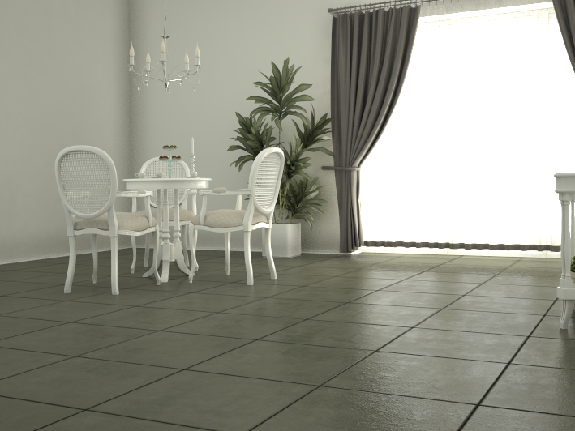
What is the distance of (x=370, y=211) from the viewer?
7.64 m

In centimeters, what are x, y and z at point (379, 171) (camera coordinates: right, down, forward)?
(98, -47, 761)

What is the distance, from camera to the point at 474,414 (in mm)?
2359

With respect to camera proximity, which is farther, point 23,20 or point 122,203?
point 122,203

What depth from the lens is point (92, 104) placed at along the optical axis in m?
8.50

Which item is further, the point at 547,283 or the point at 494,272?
the point at 494,272

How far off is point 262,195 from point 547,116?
309cm

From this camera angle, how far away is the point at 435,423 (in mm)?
2277

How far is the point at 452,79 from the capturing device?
7.19 m

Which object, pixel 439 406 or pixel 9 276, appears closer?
pixel 439 406

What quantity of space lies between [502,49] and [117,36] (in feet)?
15.4

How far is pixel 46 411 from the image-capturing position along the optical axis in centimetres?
245

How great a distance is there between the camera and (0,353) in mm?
3331

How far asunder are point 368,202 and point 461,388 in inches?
213

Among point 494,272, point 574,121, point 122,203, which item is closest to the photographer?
point 494,272

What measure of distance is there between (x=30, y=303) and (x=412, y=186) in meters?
4.14

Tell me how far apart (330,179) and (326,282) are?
8.17 feet

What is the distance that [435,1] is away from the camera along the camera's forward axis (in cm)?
725

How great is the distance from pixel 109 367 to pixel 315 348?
0.92 meters

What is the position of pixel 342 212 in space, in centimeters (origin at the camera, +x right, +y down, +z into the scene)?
(59, -3, 762)

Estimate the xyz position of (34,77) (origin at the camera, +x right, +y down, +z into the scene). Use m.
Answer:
(-2.73, -1.49, 7.68)

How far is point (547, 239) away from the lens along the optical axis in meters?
6.92

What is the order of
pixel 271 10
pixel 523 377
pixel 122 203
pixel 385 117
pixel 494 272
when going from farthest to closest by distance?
pixel 122 203
pixel 271 10
pixel 385 117
pixel 494 272
pixel 523 377
